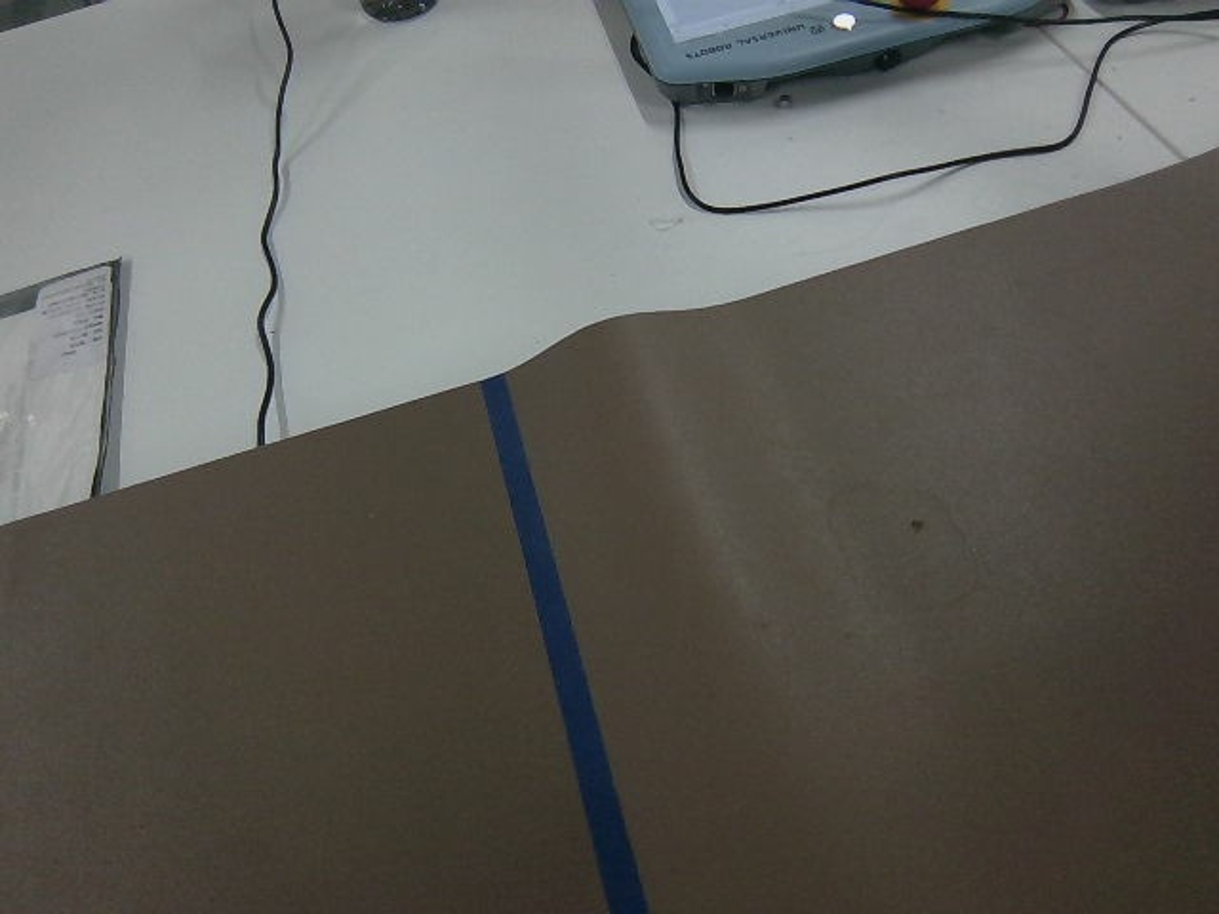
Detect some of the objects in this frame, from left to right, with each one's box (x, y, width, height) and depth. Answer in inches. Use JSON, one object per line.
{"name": "brown paper sheet", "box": [0, 154, 1219, 760], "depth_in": 10.9}
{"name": "clear plastic bag", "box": [0, 263, 118, 259], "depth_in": 21.9}
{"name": "blue tape strip", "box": [482, 375, 166, 539], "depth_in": 9.6}

